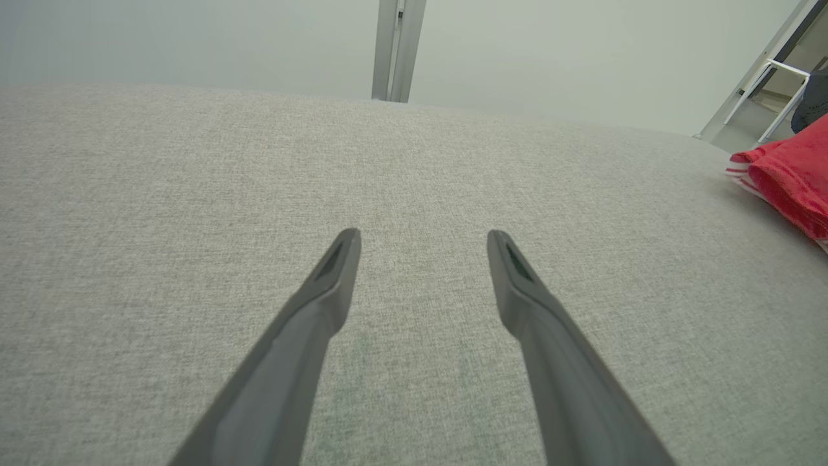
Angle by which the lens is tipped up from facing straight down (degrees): 44
